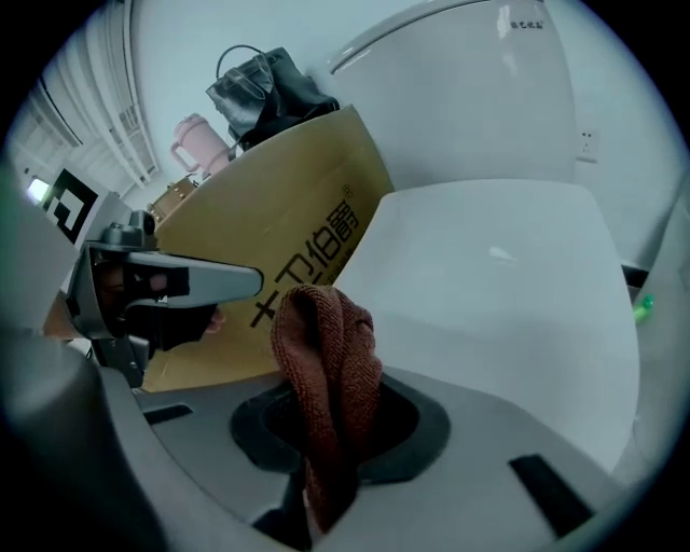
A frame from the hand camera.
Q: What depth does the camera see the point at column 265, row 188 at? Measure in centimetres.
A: 24.1 cm.
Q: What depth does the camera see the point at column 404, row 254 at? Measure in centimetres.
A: 20.6 cm.
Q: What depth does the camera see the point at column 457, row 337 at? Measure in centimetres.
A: 12.5 cm.
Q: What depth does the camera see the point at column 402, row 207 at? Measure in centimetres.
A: 25.3 cm.
